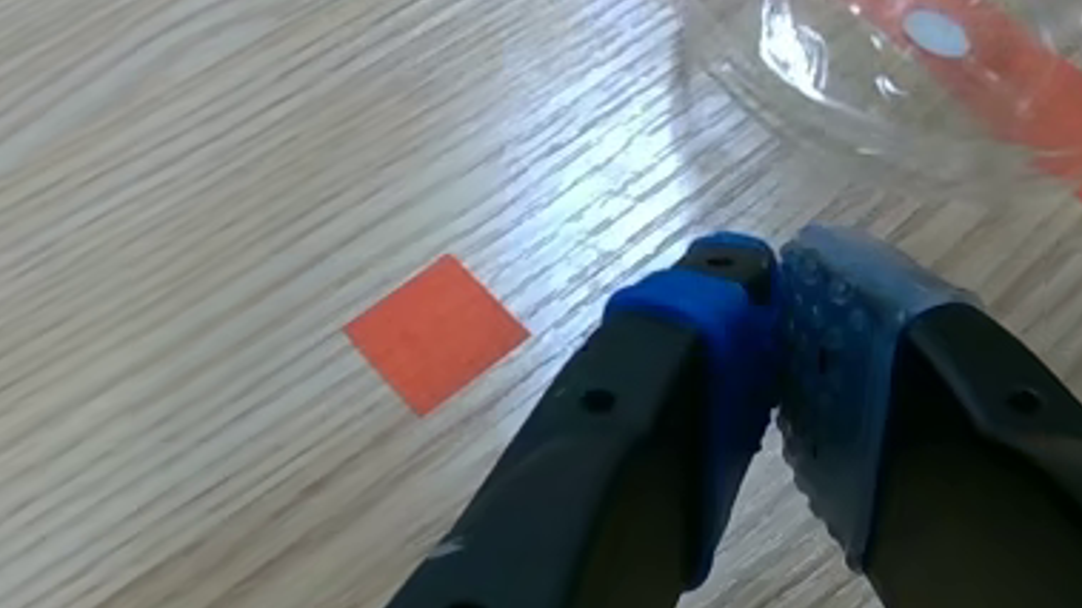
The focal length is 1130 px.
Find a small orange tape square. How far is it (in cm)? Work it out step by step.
Location: (443, 332)
Edges: (381, 373), (489, 294)
Span in the image = sqrt((489 - 381)^2 + (373 - 294)^2) = 134 px
Physical span ≈ 1.9 cm
Depth = focal length * physical span / span in the image = 1130 * 1.9 / 134 = 16.0 cm
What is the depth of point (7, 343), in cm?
16.5
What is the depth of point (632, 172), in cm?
18.0
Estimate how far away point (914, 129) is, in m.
0.183
